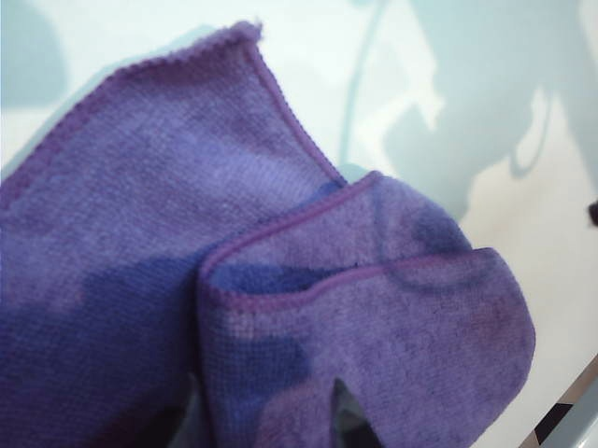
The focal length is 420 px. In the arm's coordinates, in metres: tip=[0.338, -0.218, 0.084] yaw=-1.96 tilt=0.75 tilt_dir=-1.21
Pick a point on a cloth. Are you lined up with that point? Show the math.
Cloth: at (141, 234)
Going straight down, the gripper lands at: (228, 367)
Gap right in the image ≈ -0.017 m
Gap up in the image ≈ 0.034 m
Image right, in the arm's axes = (cos(yaw), sin(yaw)) = (cos(-1.96), sin(-1.96)) = (-0.379, -0.925)
Image up, in the arm's axes = (-sin(yaw), cos(yaw)) = (0.925, -0.379)
Move = gap right · image right + gap up · image up = -0.017 · (-0.379, -0.925) + 0.034 · (0.925, -0.379) = (0.038, 0.003) m
New position = tip + move = (0.338, -0.218) + (0.038, 0.003) = (0.376, -0.215) m
Length of the move = √(0.038² + 0.003²) = 0.038 m
Lined up (within 0.02 m)? 0.038 ≥ 0.02, so no
